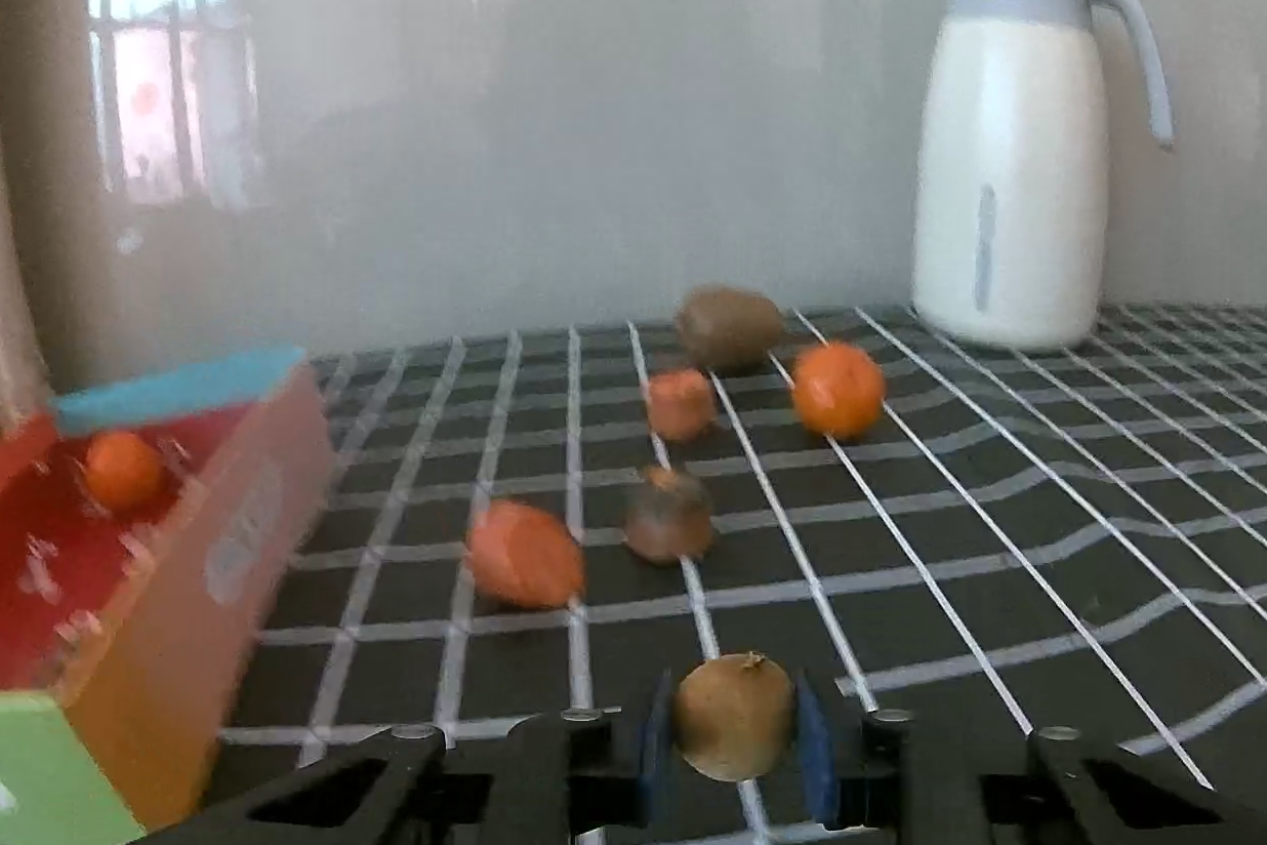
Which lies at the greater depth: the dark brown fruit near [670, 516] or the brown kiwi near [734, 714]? the dark brown fruit
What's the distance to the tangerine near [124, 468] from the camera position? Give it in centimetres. approximately 27.0 cm
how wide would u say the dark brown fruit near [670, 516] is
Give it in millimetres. approximately 29 mm
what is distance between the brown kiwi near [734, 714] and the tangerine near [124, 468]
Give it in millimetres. approximately 323 mm
